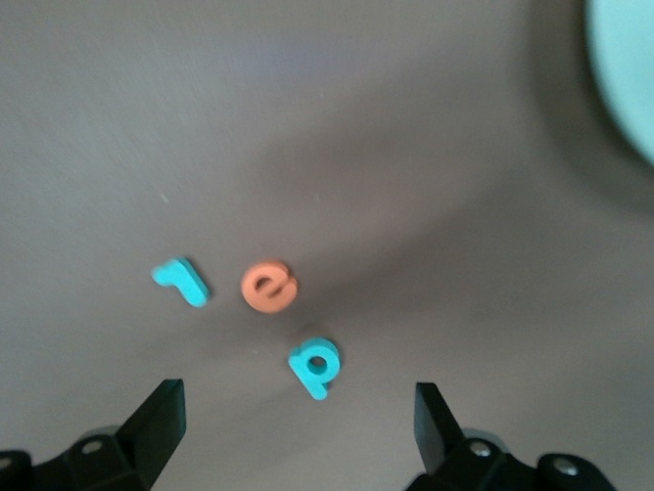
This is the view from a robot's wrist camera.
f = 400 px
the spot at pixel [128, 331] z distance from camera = 208 millimeters
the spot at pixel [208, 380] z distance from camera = 219 millimeters
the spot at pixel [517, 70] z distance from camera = 181 millimeters
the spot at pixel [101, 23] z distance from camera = 168 millimeters
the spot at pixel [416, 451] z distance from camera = 240 millimeters
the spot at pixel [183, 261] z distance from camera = 196 millimeters
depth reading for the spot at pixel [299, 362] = 211 millimeters
